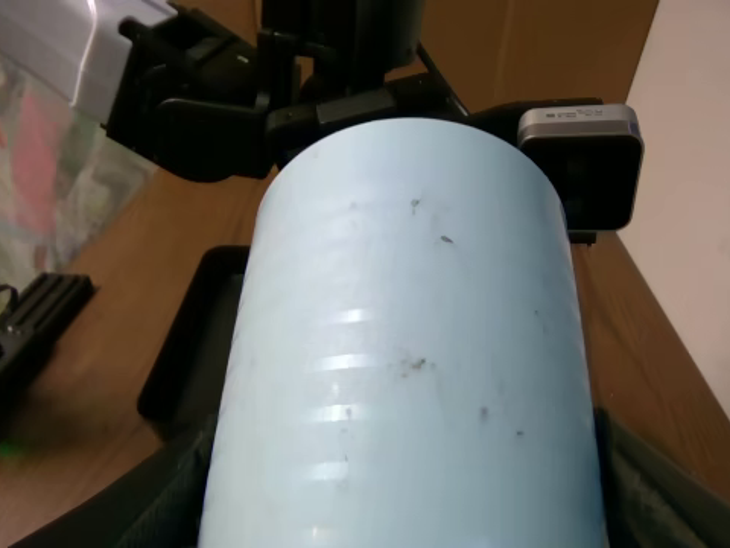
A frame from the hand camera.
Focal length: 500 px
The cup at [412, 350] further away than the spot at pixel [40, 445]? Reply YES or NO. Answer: NO
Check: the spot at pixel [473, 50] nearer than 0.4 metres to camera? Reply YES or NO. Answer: NO
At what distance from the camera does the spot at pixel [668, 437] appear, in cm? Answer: 47.9 centimetres
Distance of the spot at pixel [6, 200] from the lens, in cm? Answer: 106.6 centimetres
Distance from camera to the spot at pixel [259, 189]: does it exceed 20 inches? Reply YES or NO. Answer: YES
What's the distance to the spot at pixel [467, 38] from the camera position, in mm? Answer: 791 millimetres
